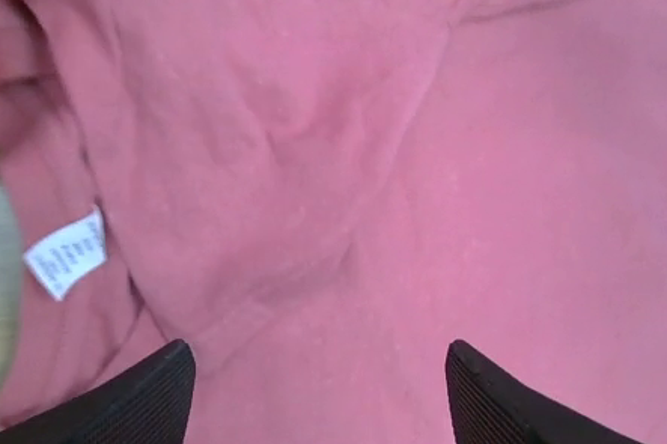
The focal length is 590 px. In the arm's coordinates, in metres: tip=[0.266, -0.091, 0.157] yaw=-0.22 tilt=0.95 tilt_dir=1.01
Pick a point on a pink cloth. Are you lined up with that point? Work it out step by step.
Pink cloth: at (365, 136)
Going straight down, the gripper lands at: (202, 319)
Offset right in the picture ≈ 0.083 m
Offset up in the picture ≈ 0.092 m
Picture right, in the arm's axes = (cos(yaw), sin(yaw)) = (cos(-0.22), sin(-0.22)) = (0.976, -0.218)
Picture up, in the arm's axes = (-sin(yaw), cos(yaw)) = (0.218, 0.976)
Move = offset right · picture right + offset up · picture up = 0.083 · (0.976, -0.218) + 0.092 · (0.218, 0.976) = (0.101, 0.072) m
New position = tip + move = (0.266, -0.091) + (0.101, 0.072) = (0.367, -0.019) m
Length of the move = √(0.101² + 0.072²) = 0.124 m
Lined up (within 0.02 m)? 0.124 ≥ 0.02, so no
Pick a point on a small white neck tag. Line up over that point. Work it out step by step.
Small white neck tag: at (71, 252)
Going straight down, the gripper lands at: (202, 319)
Offset right in the picture ≈ -0.055 m
Offset up in the picture ≈ 0.031 m
Picture right, in the arm's axes = (cos(yaw), sin(yaw)) = (cos(-0.22), sin(-0.22)) = (0.976, -0.218)
Picture up, in the arm's axes = (-sin(yaw), cos(yaw)) = (0.218, 0.976)
Move = offset right · picture right + offset up · picture up = -0.055 · (0.976, -0.218) + 0.031 · (0.218, 0.976) = (-0.047, 0.042) m
New position = tip + move = (0.266, -0.091) + (-0.047, 0.042) = (0.219, -0.049) m
Length of the move = √((-0.047)² + 0.042²) = 0.063 m
Lined up before moving (within 0.02 m)? 0.063 ≥ 0.02, so no
